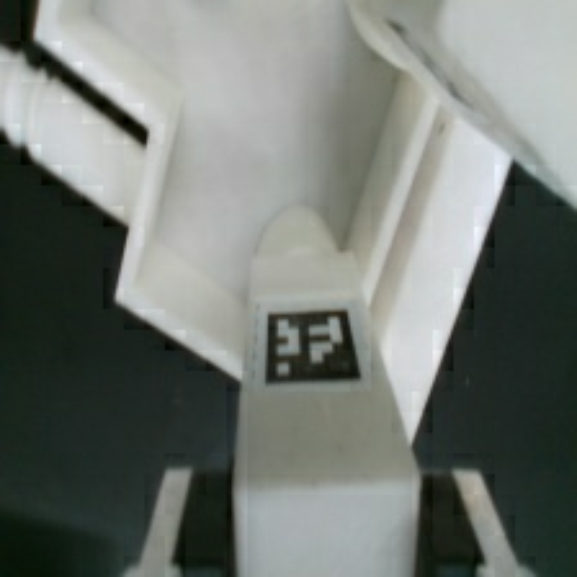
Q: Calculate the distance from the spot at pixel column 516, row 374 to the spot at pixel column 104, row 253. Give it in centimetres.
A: Estimated: 16.8 cm.
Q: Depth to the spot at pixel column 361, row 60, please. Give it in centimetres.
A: Depth: 13.9 cm.
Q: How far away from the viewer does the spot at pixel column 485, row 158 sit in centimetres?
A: Around 12.1 cm.
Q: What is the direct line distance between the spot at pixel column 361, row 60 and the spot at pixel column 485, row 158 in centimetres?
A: Looks like 4.4 cm.
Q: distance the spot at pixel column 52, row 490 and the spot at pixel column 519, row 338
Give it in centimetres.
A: Approximately 19.5 cm.
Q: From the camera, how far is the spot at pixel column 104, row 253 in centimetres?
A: Approximately 14.7 cm.
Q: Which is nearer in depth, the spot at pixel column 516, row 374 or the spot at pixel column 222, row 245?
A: It's the spot at pixel column 222, row 245.
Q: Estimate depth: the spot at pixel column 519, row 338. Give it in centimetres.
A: Maybe 17.0 cm.
